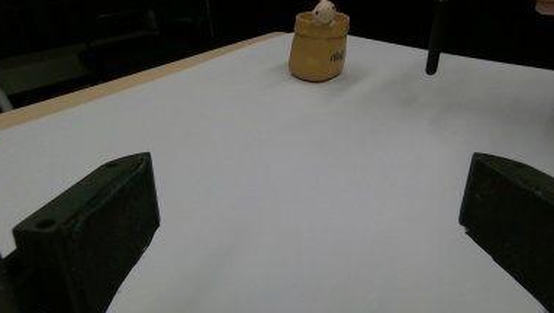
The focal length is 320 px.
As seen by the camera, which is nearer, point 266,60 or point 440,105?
point 440,105

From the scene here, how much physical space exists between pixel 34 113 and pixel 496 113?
57.6 cm

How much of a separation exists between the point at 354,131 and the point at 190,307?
235 mm

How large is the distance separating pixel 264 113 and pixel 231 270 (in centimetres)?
21.2

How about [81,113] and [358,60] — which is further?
[358,60]

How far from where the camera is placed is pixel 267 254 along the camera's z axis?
205mm

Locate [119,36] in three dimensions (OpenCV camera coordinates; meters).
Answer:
(-0.735, -0.560, 1.503)

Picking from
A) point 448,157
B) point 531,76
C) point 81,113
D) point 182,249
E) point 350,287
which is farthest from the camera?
point 531,76

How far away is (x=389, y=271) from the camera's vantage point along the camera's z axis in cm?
19.3

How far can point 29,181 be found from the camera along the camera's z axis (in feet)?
0.877

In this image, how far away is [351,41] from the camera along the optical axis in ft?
2.035

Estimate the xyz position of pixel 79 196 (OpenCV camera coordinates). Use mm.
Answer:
(-44, 9, 71)

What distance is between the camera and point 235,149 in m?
0.306

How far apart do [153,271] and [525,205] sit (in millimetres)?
192

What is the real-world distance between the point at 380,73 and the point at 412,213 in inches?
11.88

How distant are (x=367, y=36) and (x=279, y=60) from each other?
1.067 ft

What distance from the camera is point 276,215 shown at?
0.234 meters

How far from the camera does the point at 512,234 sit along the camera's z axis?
0.247 ft

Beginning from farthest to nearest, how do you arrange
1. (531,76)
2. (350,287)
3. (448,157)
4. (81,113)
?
(531,76) → (81,113) → (448,157) → (350,287)

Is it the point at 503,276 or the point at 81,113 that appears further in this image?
the point at 81,113

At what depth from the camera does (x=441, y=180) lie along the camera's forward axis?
26.6 centimetres

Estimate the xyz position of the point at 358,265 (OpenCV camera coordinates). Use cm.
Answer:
(5.2, 7.0, 19.6)

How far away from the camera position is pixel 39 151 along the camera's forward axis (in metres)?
0.306
